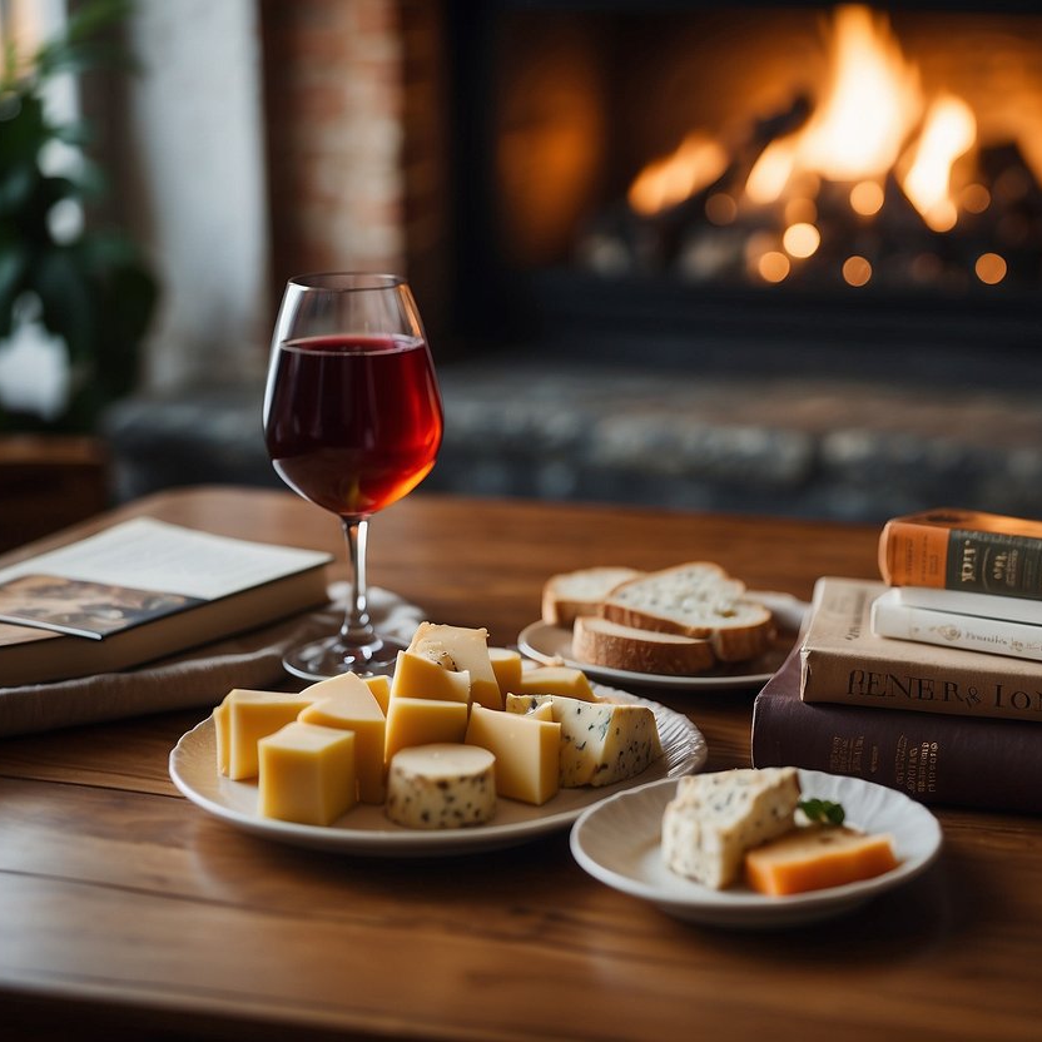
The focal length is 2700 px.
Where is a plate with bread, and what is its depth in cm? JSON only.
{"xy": [664, 628], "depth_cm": 128.4}
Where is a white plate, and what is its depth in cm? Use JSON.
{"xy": [420, 842], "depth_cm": 105.7}
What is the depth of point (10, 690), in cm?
121.1
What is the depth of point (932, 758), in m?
1.140
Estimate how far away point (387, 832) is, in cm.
106.8
